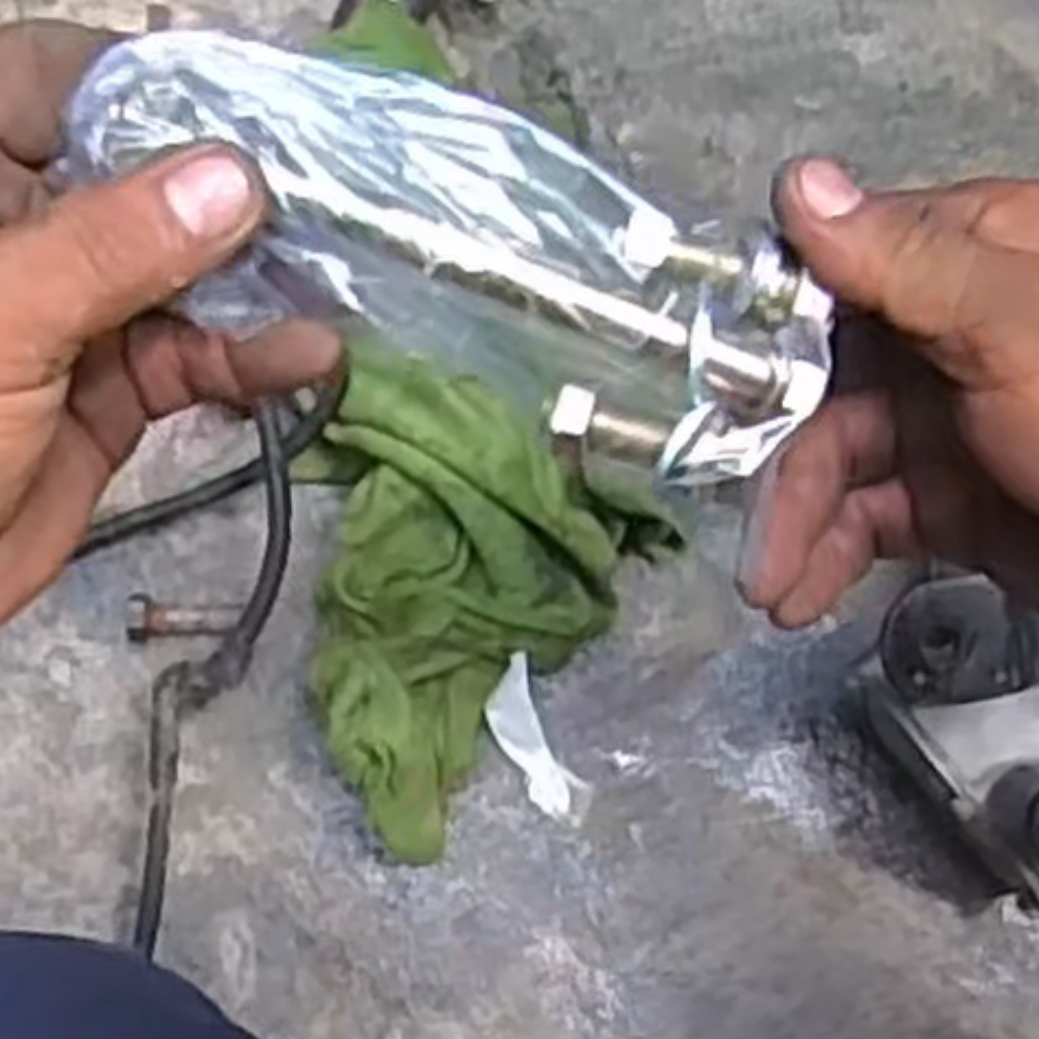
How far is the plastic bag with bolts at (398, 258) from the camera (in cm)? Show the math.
Endpoints: (65, 115), (826, 377)
Actual size ≈ 16.2 cm
Size in pixels = √((826 - 65)² + (377 - 115)²) = 805 px
Focal length ≈ 1630 px
Depth = focal length × actual size / size in pixels = 1630 × 16.2 / 805 = 32.8 cm
